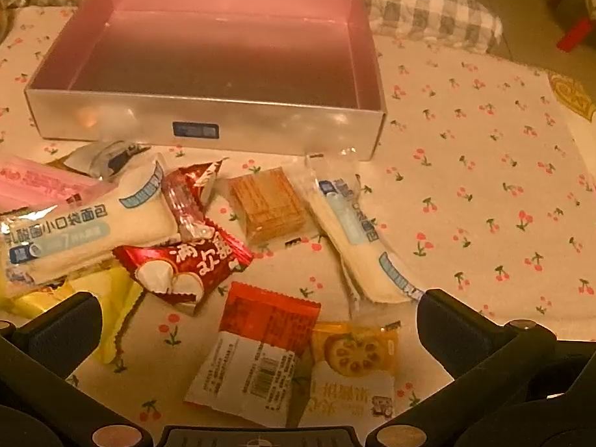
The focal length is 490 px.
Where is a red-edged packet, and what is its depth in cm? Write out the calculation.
Pixel: (246, 373)
Endpoints: (215, 341), (296, 365)
Apparent span = √((296 − 215)² + (365 − 341)²) = 84 px
Actual span ≈ 4.2 cm
Distance = focal length × actual span ÷ apparent span = 490 × 4.2 ÷ 84 = 24.5 cm
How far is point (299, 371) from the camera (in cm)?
23.3
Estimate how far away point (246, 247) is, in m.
0.28
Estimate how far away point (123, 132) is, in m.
0.34
